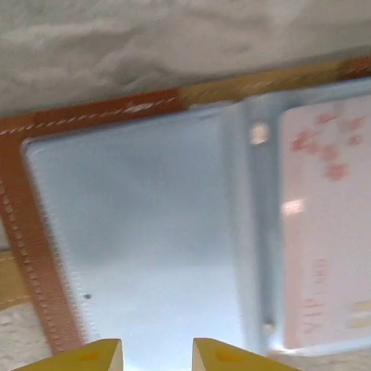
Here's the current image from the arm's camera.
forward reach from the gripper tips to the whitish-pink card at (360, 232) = 3.1 centimetres.
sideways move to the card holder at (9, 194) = Left 4.5 centimetres.
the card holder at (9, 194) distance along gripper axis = 3.3 centimetres.
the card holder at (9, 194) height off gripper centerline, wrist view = Up 3.2 centimetres.
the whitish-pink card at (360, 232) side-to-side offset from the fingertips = Right 6.3 centimetres.
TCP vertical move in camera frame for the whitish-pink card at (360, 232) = Up.
